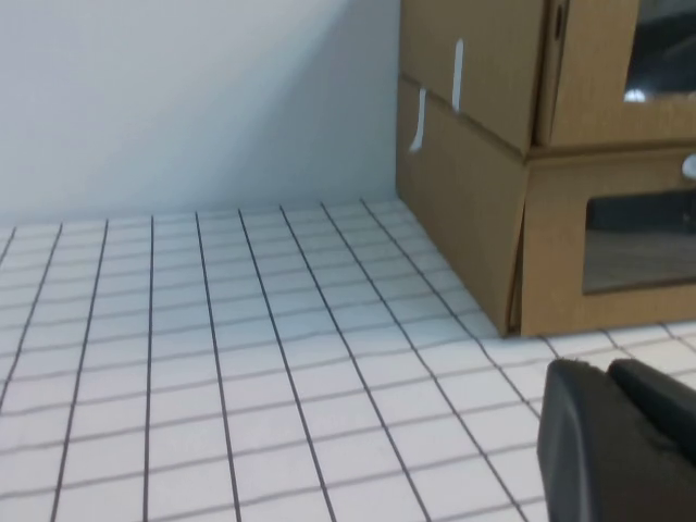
[INFO] camera-to-shoe box located at x=491, y=66 distance: 0.477 m
[INFO] nearest pick (the point at x=208, y=350, the point at x=231, y=184): the point at x=208, y=350
[INFO] measured depth of the point at x=298, y=145: 0.744 m
[INFO] camera depth of the point at x=481, y=90: 0.495 m
[INFO] distance camera to the point at x=510, y=359: 0.464 m
[INFO] the point at x=127, y=396 depth value: 0.449 m
